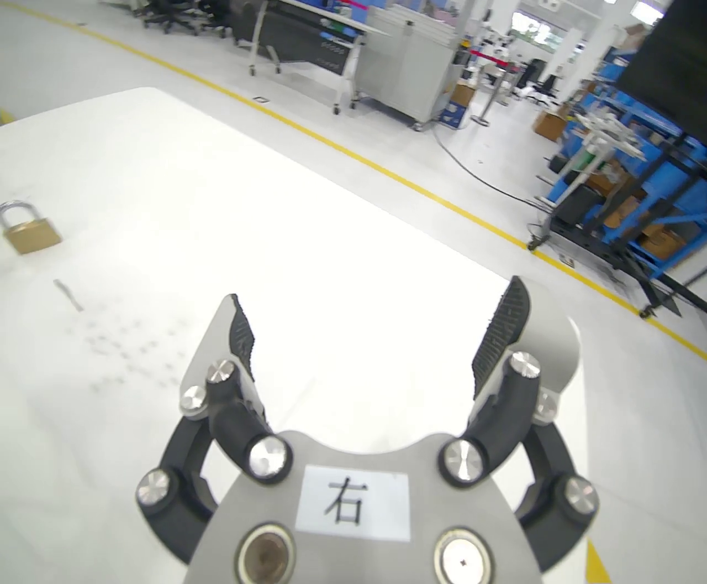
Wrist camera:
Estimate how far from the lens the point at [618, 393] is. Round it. approximately 127 centimetres
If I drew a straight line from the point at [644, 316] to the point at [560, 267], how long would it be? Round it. approximately 67 centimetres
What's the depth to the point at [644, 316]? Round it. approximately 175 centimetres
